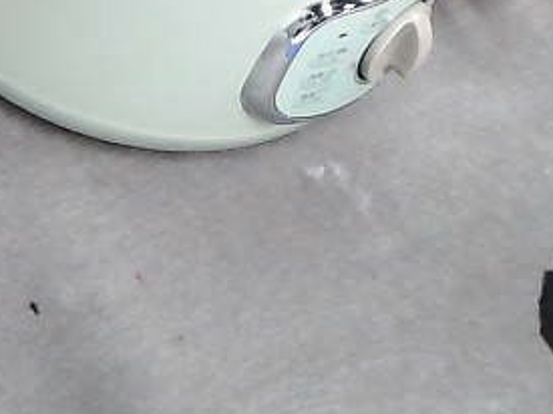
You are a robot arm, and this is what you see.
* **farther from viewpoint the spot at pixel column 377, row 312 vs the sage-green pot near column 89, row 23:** the spot at pixel column 377, row 312
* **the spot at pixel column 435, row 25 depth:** 50.6 centimetres
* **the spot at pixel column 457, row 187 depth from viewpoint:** 45.0 centimetres
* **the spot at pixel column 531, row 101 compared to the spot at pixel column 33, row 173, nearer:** the spot at pixel column 33, row 173
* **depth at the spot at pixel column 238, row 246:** 39.0 centimetres
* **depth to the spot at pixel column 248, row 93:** 34.0 centimetres
